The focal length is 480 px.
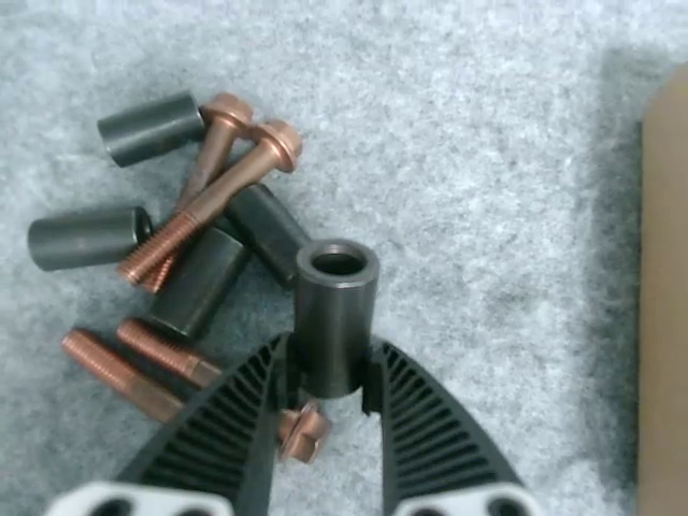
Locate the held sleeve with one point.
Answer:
(334,312)

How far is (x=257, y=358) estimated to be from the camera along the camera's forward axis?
111 mm

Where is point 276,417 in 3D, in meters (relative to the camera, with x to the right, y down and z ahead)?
(-0.018, 0.036, 0.109)

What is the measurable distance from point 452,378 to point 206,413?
0.284ft

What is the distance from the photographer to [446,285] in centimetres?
16.6

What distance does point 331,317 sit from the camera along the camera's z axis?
0.108 metres

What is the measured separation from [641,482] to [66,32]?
25.8cm

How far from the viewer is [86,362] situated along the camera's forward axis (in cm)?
14.7

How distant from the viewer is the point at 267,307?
0.528ft

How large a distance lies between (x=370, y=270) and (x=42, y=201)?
0.424 feet

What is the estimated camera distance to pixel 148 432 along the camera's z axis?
0.487 ft

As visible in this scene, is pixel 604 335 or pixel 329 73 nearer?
pixel 604 335

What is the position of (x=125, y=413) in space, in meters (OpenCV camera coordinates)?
(-0.071, 0.048, 0.149)

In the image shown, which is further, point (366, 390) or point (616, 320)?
point (616, 320)

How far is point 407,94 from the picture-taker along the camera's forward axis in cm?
19.0

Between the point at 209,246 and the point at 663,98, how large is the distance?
0.164 meters

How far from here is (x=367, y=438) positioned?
15.0cm

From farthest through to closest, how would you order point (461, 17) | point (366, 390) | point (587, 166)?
1. point (461, 17)
2. point (587, 166)
3. point (366, 390)
